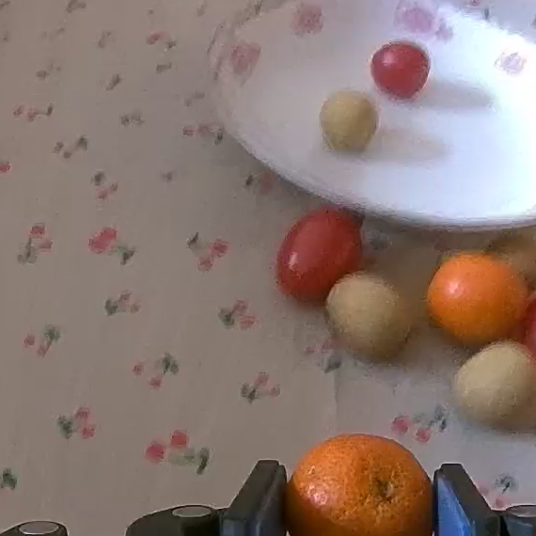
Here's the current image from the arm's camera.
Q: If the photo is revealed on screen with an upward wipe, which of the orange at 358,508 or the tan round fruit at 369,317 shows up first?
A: the orange
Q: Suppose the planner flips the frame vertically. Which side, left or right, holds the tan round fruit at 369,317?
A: right
